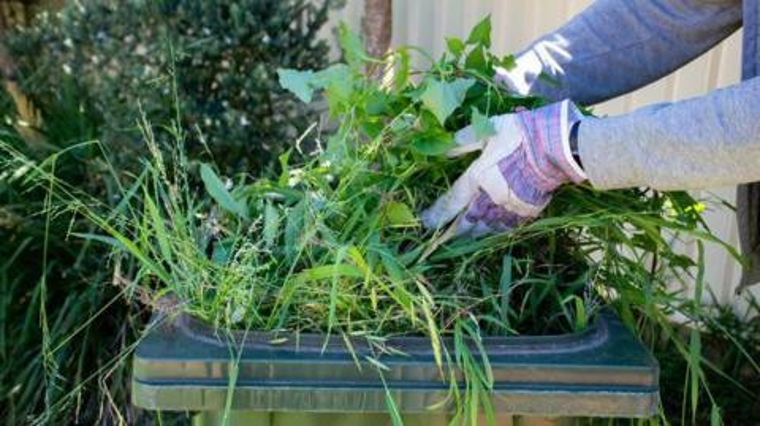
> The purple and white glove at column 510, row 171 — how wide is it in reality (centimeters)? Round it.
About 13 centimeters, judging by the image.
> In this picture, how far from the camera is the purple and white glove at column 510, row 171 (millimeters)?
The purple and white glove at column 510, row 171 sits about 1532 millimeters away.
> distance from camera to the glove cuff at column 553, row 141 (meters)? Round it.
1.50 meters, roughly.
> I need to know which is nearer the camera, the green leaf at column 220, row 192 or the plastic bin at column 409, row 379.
The plastic bin is the nearer one.
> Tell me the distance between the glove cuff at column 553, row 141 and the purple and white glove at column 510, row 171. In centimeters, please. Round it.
Somewhere around 6 centimeters.
